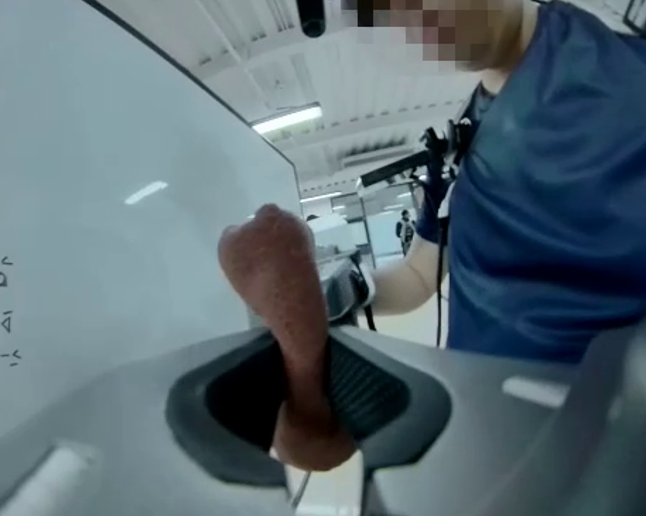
- The spot at 345,71 is further than the spot at 300,373 by how much, in metres? No need to be exact. Number only.
= 1.5
- Can you tell me which is farther away, the spot at 289,103 or the spot at 300,385?
= spot at 289,103
- The spot at 241,99: less than 0.9 m from camera? Reply YES or NO.
= NO
